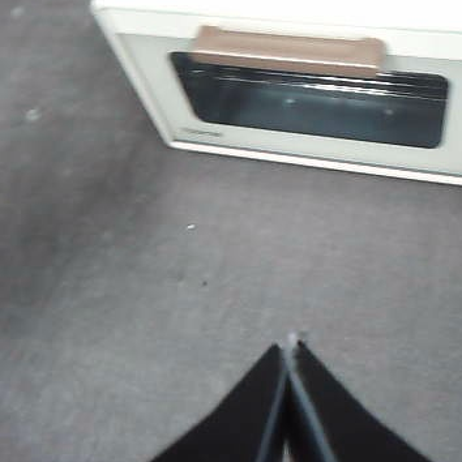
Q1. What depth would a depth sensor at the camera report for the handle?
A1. I'd estimate 0.403 metres.

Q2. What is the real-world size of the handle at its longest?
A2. It's about 0.132 metres long.

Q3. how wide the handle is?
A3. Somewhere near 0.025 metres.

